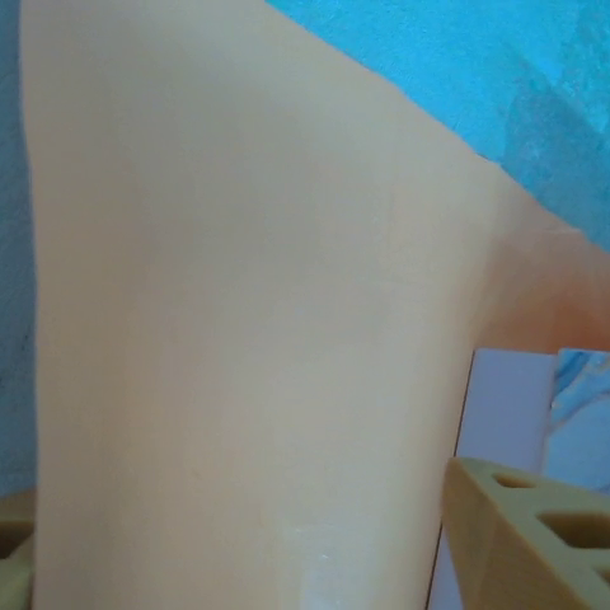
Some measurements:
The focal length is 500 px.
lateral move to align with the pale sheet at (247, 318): 1.1 centimeters to the left.
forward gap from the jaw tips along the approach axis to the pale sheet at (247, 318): 6.7 centimeters.
